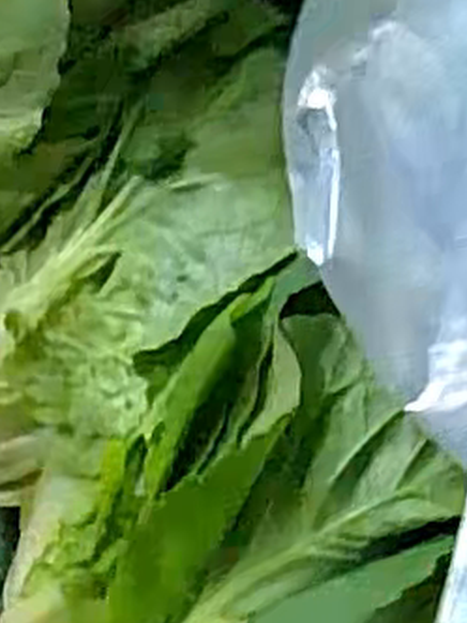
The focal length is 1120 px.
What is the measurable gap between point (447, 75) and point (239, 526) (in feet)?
0.48

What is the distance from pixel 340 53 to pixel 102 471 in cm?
16.6

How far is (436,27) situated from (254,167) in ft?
0.30

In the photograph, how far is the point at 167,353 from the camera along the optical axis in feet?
1.19

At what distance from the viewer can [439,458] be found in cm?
31.6

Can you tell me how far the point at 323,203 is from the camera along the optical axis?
32.8 centimetres

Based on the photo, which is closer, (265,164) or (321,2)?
(321,2)

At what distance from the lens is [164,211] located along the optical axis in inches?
15.56

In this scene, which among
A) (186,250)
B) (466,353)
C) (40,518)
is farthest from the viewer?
(40,518)

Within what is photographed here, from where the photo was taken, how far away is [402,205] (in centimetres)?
32.0

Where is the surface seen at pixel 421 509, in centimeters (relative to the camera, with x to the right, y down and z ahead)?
(5.3, 5.6, 31.1)

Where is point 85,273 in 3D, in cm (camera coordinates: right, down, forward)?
(-5.3, -1.3, 40.7)

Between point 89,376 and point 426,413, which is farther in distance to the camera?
point 89,376

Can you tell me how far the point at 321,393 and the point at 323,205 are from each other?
5.5 centimetres

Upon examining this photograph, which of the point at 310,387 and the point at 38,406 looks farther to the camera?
the point at 38,406

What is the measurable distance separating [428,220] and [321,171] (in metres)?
0.04

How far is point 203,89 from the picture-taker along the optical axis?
1.344 ft

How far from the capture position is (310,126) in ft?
1.09

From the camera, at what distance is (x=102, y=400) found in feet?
1.31

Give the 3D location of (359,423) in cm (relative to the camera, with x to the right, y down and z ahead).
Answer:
(3.7, 3.3, 32.6)

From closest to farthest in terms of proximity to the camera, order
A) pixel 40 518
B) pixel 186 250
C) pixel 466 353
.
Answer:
pixel 466 353
pixel 186 250
pixel 40 518

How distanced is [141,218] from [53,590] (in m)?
0.13

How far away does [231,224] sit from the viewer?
374mm
